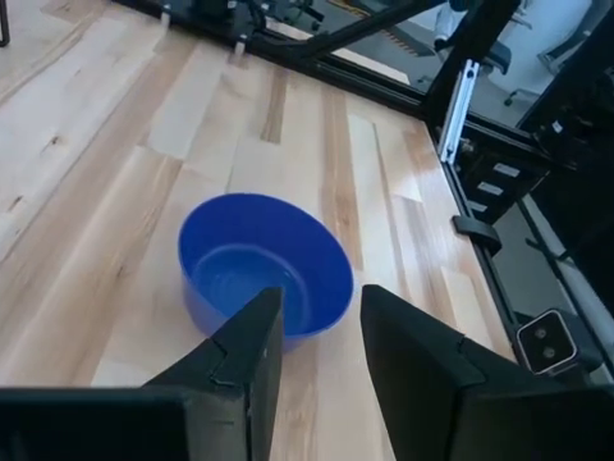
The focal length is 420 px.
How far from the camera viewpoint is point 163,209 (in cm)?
33.1

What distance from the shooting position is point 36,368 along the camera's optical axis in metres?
0.215

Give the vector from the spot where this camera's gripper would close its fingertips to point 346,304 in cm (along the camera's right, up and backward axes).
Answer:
(2.1, -3.0, -17.4)

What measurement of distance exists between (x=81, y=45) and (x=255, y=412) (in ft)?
1.697

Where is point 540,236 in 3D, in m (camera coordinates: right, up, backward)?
(1.442, -0.036, -2.614)

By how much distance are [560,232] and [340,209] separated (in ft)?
8.688

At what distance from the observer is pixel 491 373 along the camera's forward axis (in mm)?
63

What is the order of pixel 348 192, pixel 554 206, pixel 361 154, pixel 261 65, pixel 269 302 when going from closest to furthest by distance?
pixel 269 302 → pixel 348 192 → pixel 361 154 → pixel 261 65 → pixel 554 206

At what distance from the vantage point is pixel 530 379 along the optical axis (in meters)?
0.063

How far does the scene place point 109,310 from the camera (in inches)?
10.00

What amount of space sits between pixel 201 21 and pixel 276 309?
0.595m

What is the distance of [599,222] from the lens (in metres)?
2.365

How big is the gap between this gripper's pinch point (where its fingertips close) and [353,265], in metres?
0.266

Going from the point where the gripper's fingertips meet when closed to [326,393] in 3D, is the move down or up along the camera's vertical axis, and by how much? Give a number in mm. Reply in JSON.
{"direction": "down", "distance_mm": 88}

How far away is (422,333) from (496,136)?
718mm

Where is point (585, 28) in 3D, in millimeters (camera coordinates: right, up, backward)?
(2209, 1603, -3377)

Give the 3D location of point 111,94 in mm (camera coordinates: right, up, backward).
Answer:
(-199, 139, -412)

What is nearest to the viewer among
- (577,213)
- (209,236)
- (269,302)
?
(269,302)

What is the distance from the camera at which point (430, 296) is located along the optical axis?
386mm

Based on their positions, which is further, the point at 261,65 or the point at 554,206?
the point at 554,206

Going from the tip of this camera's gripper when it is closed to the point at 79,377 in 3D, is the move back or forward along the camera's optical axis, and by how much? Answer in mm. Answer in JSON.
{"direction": "forward", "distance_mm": 111}

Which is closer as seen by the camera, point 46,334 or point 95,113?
point 46,334

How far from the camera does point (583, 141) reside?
27.99 inches

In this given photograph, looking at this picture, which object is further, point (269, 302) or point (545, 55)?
point (545, 55)

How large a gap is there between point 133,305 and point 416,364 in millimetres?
231

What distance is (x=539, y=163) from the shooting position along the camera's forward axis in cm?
72.9

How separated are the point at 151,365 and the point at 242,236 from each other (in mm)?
128
